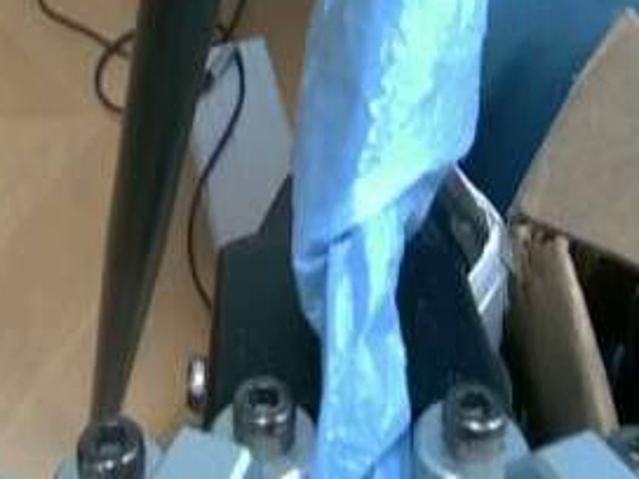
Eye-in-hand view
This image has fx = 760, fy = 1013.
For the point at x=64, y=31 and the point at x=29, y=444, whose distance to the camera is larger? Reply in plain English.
Seen from the camera, of the point at x=64, y=31 and the point at x=29, y=444 the further one is the point at x=64, y=31.
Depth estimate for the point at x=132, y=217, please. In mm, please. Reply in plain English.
Relative to the camera, the point at x=132, y=217 sits at a depth of 508 millimeters.
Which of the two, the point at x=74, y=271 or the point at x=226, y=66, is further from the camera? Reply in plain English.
As for the point at x=74, y=271 and the point at x=226, y=66, the farther away is the point at x=226, y=66.
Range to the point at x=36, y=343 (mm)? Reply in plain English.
Relative to the camera, the point at x=36, y=343 sits at a depth of 845 millimeters.
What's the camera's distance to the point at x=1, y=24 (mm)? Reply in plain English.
The estimated depth of the point at x=1, y=24 from the camera is 971 millimeters.
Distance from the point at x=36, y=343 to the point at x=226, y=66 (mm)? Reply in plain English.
The distance from the point at x=226, y=66 to the point at x=36, y=343 is 397 millimeters.
